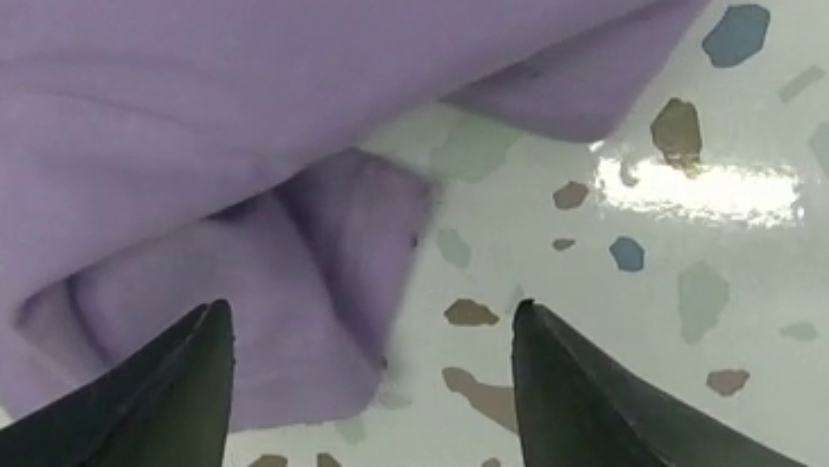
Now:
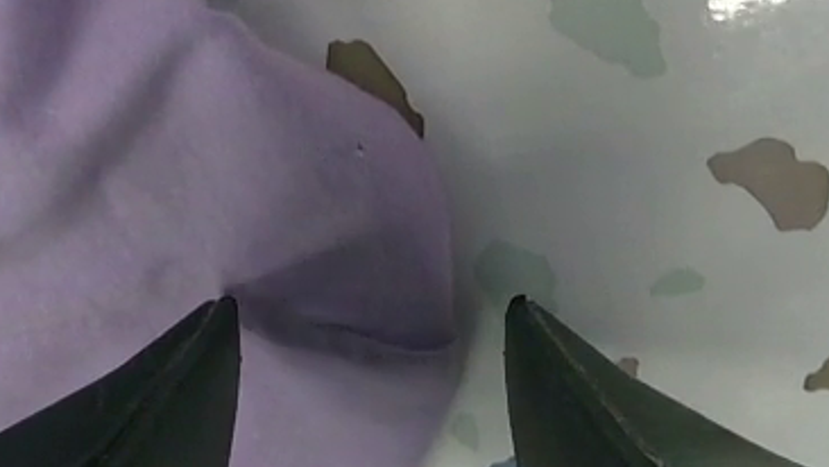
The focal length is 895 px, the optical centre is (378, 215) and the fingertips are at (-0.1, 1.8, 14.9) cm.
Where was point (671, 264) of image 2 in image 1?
[802, 317]
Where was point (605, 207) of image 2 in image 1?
[781, 266]
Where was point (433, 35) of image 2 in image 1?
[737, 119]
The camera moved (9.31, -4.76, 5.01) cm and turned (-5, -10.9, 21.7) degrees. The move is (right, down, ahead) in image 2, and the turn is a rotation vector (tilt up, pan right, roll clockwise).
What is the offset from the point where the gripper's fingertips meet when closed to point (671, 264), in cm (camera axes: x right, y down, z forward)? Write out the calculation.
Same point in image 1: (802, 317)
Lens distortion: small
Corrected for the turn = (802, 317) rotated by (5, 10.9, -21.7) degrees = (1025, 29)
Disparity in x = 1025 - 671 = 354 px
Pixels from centre = 1025 - 378 = 647 px
Depth = (focal length · move right - pixels from centre · move ahead) / disparity = (895 · 9.31 - 647 · 5.01) / 354 = (8332.45 - 3241.47) / 354 = 5090.98 / 354 = 14.4 cm
Right of the camera = (x - centre x) · depth / focal length = (671 - 378) · 14.4 / 895 = 4.7 cm
Down from the camera = (y - centre y) · depth / focal length = (264 - 215) · 14.4 / 895 = 0.8 cm
Offset = (right, down, depth) - fingertips = (4.7, 0.8, 14.4) - (-0.1, 1.8, 14.9) = (4.8, -1.0, -0.5) cm
Would closing now pinch that exact spot? maybe
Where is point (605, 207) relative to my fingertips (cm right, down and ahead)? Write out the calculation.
Same point in image 1: (781, 266)
Lens distortion: small
Corrected for the turn = (781, 266) rotated by (5, 10.9, -21.7) degrees = (981, -15)
Disparity in x = 981 - 605 = 376 px
Pixels from centre = 981 - 378 = 603 px
Depth = (focal length · move right - pixels from centre · move ahead) / disparity = (895 · 9.31 - 603 · 5.01) / 376 = (8332.45 - 3021.03) / 376 = 5311.42 / 376 = 14.1 cm
Right of the camera = (x - centre x) · depth / focal length = (605 - 378) · 14.1 / 895 = 3.6 cm
Down from the camera = (y - centre y) · depth / focal length = (207 - 215) · 14.1 / 895 = -0.1 cm
Offset = (right, down, depth) - fingertips = (3.6, -0.1, 14.1) - (-0.1, 1.8, 14.9) = (3.7, -1.9, -0.8) cm
Would closing now pinch that exact spot? no
